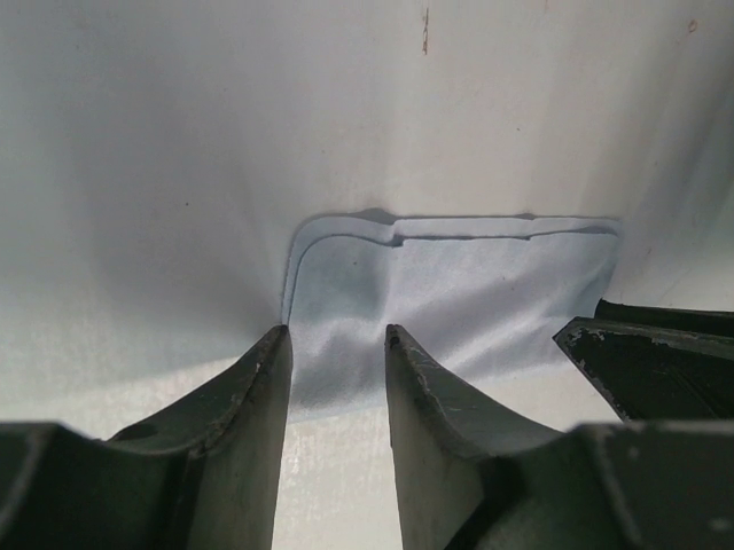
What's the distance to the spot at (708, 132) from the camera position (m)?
approx. 0.20 metres
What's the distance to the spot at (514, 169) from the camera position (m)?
approx. 0.16 metres
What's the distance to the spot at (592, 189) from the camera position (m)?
approx. 0.19 metres
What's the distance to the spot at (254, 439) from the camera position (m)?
approx. 0.08 metres
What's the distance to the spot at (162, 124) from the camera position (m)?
approx. 0.11 metres
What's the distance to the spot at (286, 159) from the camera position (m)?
approx. 0.13 metres
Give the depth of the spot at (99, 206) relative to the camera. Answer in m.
approx. 0.11 metres
